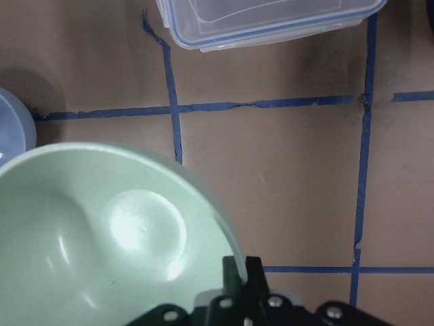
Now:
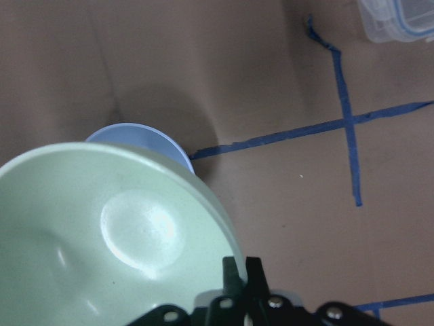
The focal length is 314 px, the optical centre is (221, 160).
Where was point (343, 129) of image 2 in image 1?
[170, 115]
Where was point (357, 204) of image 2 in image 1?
hidden
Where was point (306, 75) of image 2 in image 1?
[140, 63]
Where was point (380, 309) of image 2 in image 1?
hidden
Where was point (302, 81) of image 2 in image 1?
[137, 67]
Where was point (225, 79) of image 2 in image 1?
[73, 54]
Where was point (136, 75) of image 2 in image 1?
out of view
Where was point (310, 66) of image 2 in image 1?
[144, 55]
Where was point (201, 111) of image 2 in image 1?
[53, 79]
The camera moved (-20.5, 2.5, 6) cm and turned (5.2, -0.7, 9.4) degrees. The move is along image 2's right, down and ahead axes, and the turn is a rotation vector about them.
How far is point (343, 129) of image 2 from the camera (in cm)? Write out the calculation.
In image 1: (170, 115)
Lens distortion: small
With the camera's turn undone = (170, 115) rotated by (-5.2, 0.7, -9.4) degrees = (170, 152)
Disparity in x = 170 - 343 = -173 px
Pixels from centre = 170 - 221 = -51 px
Depth = (focal length * move right - pixels from centre * move ahead) / disparity = (314 * (-20.5) - (-51) * 6) / (-173) = (-6437 - (-306)) / (-173) = -6131 / (-173) = 35.4 cm
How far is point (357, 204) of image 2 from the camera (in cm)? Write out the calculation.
In image 1: hidden, so can't triangulate
Depth ~ 37.1 cm
